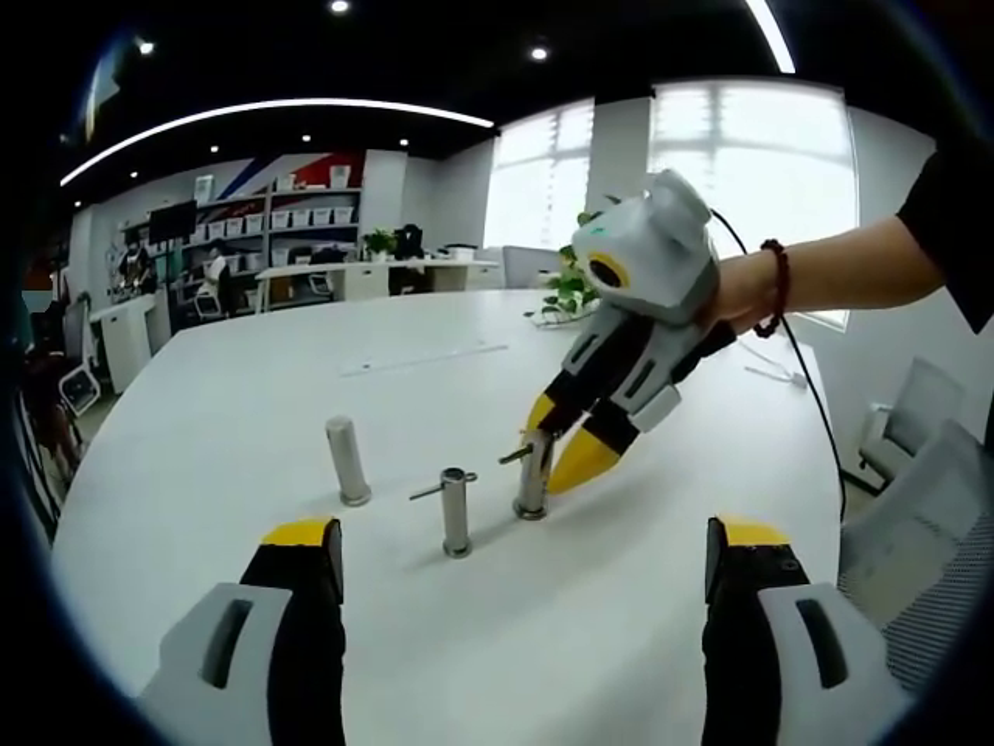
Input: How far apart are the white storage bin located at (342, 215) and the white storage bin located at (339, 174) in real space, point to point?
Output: 29.3 in
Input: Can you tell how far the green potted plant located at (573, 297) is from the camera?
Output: It's 30.7 in away.
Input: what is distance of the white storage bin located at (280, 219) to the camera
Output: Estimated at 141.6 in.
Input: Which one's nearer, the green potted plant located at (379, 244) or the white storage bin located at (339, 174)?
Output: It's the green potted plant.
